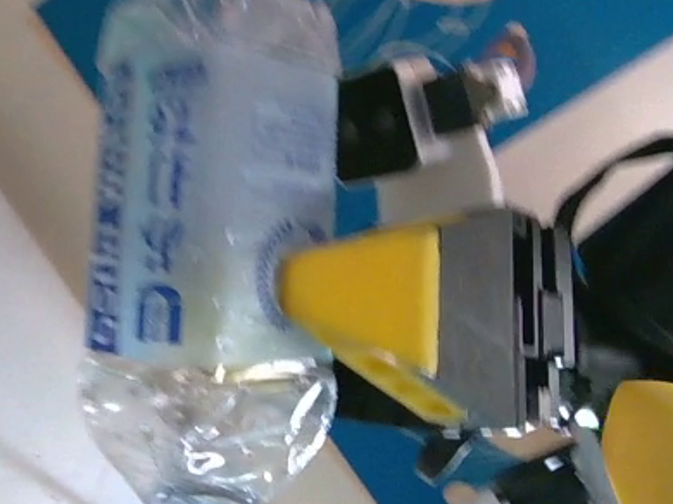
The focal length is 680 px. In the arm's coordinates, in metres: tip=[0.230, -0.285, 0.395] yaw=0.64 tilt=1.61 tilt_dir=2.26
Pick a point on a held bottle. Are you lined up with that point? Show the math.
Held bottle: at (201, 202)
Going straight down, the gripper lands: below the image
Gap right in the image ≈ -0.008 m
Gap up in the image ≈ 0.071 m
Image right, in the arm's axes = (cos(yaw), sin(yaw)) = (cos(0.64), sin(0.64)) = (0.802, 0.597)
Image up, in the arm's axes = (-sin(yaw), cos(yaw)) = (-0.597, 0.802)
Move = gap right × image right + gap up × image up = -0.008 × (0.802, 0.597) + 0.071 × (-0.597, 0.802) = (-0.049, 0.052) m
Target = tip + move = (0.230, -0.285) + (-0.049, 0.052) = (0.181, -0.233) m
Distance to move = √((-0.049)² + 0.052²) = 0.071 m
Lined up (within 0.02 m)? 0.071 ≥ 0.02, so no
